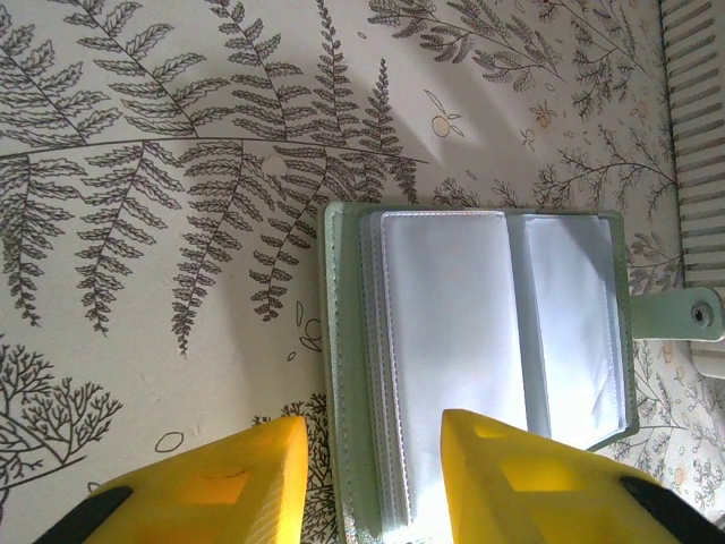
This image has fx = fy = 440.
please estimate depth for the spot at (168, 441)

0.103 m

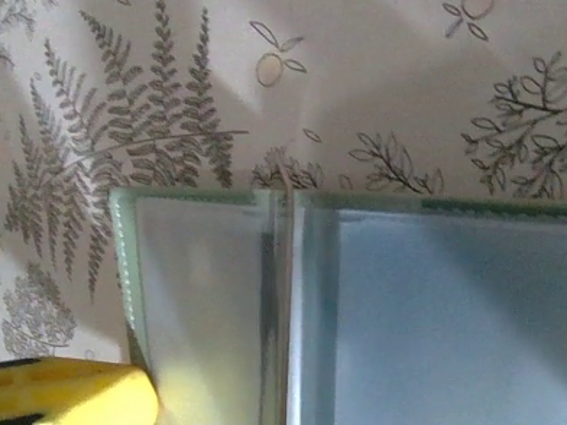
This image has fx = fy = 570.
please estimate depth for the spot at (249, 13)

0.143 m

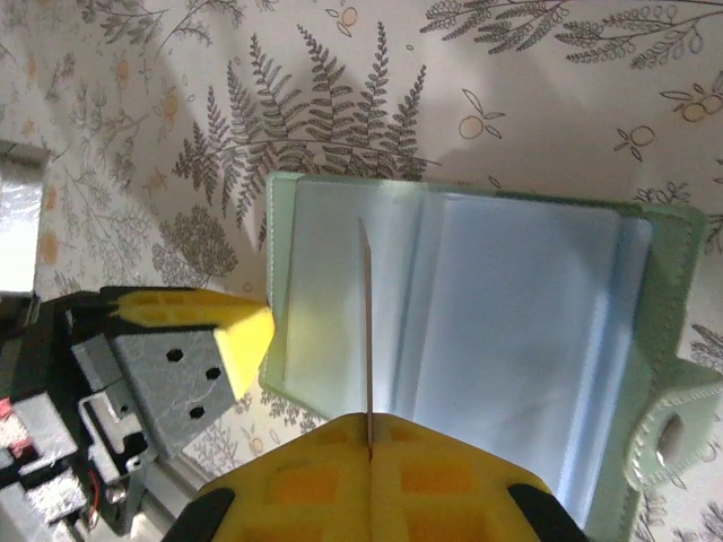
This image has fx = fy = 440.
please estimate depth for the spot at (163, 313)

0.173 m

